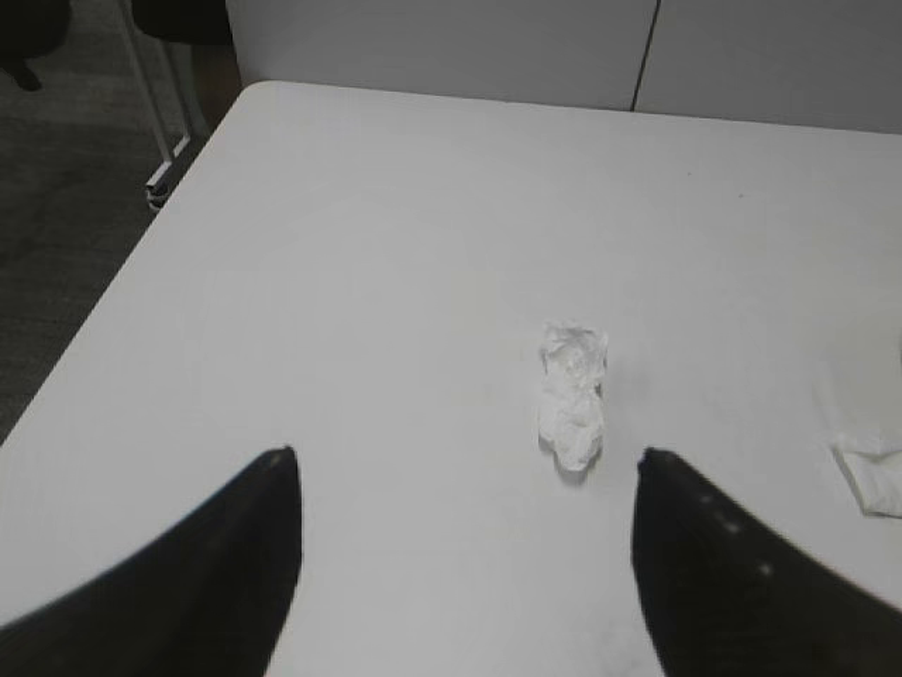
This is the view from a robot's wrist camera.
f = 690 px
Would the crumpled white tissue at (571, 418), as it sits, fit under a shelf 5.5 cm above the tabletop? yes
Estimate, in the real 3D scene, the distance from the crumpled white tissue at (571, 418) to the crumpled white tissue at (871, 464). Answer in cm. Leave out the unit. 18
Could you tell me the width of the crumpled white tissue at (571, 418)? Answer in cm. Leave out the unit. 4
